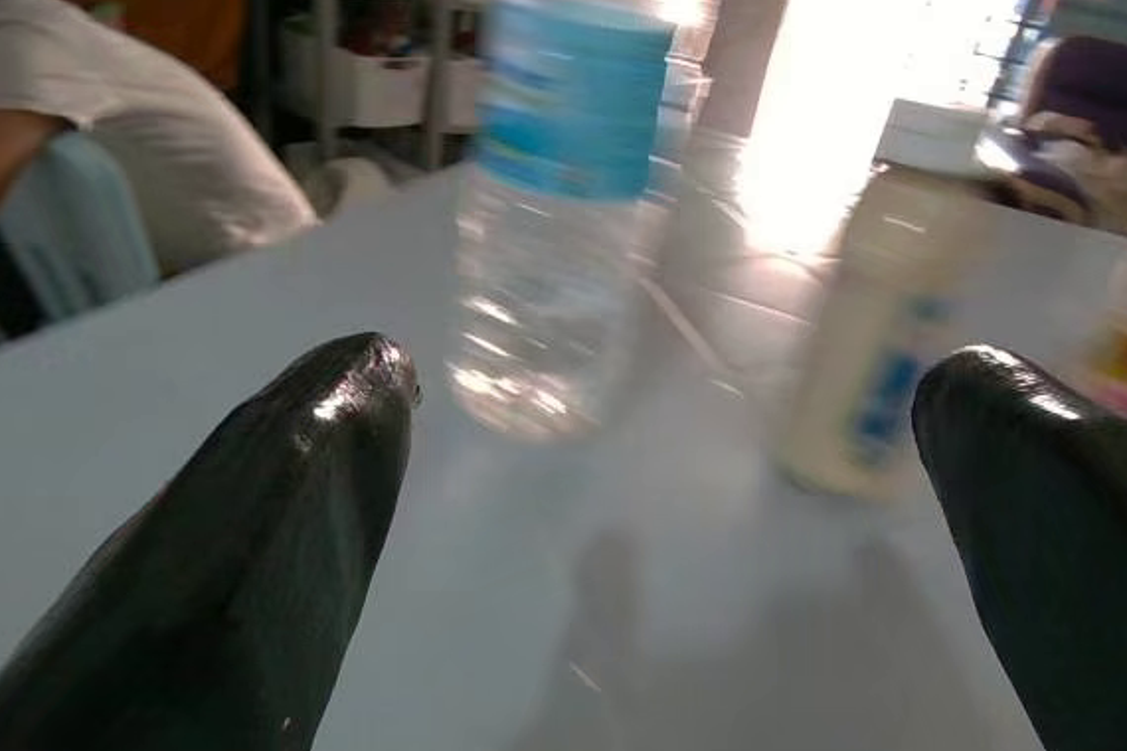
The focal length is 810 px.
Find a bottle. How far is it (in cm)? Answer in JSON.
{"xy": [910, 234], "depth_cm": 22.5}
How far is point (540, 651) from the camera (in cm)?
19.9
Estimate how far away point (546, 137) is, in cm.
23.1
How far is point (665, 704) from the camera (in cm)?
19.1
